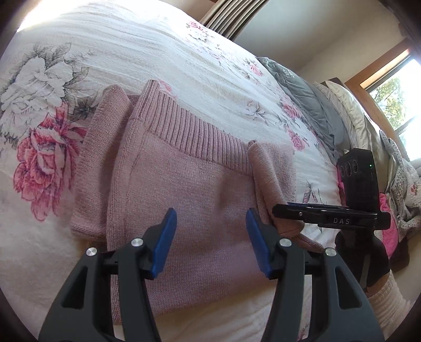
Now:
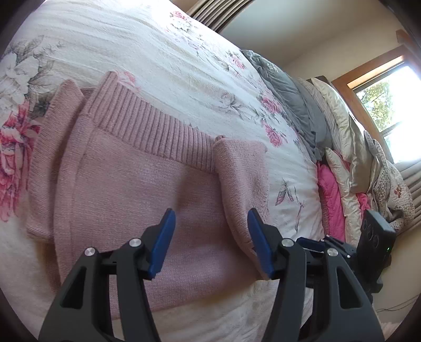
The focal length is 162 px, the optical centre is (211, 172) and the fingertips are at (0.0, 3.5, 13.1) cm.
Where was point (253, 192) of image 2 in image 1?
[284, 192]
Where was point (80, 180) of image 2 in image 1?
[134, 180]
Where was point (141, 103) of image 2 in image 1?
[182, 110]
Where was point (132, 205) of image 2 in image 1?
[181, 204]
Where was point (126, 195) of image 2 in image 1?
[176, 194]
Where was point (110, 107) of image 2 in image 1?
[156, 113]
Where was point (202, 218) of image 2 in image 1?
[241, 216]
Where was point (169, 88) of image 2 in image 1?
[201, 97]
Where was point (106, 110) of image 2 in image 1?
[153, 115]
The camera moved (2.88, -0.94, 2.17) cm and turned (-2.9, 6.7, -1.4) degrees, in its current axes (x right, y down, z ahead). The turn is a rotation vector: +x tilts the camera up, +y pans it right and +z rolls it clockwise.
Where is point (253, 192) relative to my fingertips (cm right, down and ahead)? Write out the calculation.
Match in image 1: (284, 192)
Lens distortion: too large to triangulate
Depth by eye ≈ 23.2 cm
Right of the camera ≈ 6.2 cm
Down from the camera ≈ 2.9 cm
Offset = (right, down, depth) - fingertips = (6.2, 2.9, 23.2) - (0.0, 3.5, 13.1) = (6.2, -0.6, 10.1) cm
Between the fingers? no
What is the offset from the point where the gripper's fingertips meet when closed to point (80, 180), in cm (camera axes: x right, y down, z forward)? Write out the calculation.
Match in image 1: (134, 180)
Lens distortion: too large to triangulate
Depth by eye ≈ 11.7 cm
Right of the camera ≈ -12.5 cm
Down from the camera ≈ 0.7 cm
Offset = (right, down, depth) - fingertips = (-12.5, 0.7, 11.7) - (0.0, 3.5, 13.1) = (-12.5, -2.8, -1.4) cm
Between the fingers? no
